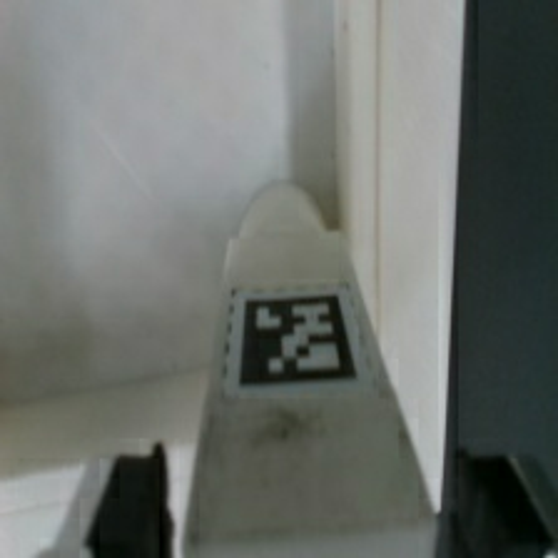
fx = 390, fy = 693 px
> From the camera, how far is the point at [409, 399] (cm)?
The depth is 12.1 cm.
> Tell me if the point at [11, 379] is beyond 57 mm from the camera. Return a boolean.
True
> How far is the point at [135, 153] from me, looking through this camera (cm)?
Maybe 12.8 cm.
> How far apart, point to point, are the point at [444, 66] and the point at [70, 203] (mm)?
Roughly 116 mm.
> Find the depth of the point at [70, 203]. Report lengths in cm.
Close to 13.0 cm.
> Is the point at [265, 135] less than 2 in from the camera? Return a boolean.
False
